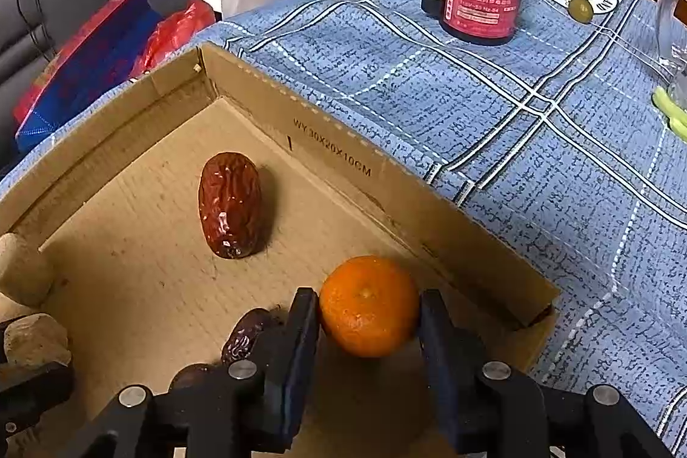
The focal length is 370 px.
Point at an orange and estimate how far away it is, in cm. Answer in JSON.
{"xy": [369, 297], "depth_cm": 10.8}
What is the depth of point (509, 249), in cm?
10.3
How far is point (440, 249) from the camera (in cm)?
12.5
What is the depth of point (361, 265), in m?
0.116
